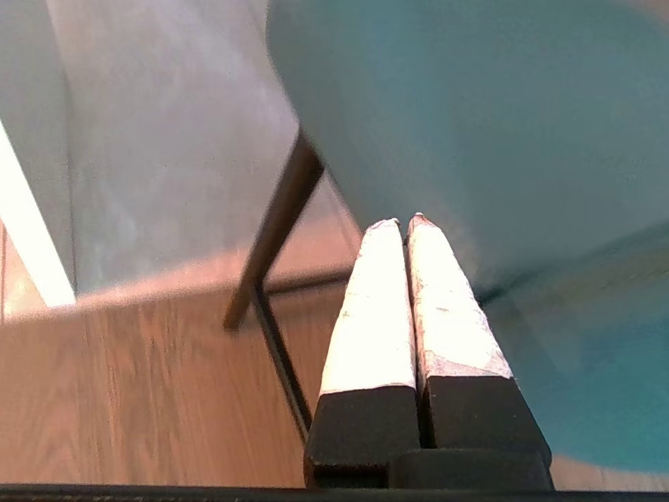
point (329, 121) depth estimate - 285 millimeters.
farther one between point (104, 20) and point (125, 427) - Point (104, 20).
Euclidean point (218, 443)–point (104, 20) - 1113 millimeters.
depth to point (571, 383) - 176 millimeters.
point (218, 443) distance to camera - 696 millimeters.
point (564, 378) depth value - 176 millimeters.
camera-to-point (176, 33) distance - 1264 millimeters.
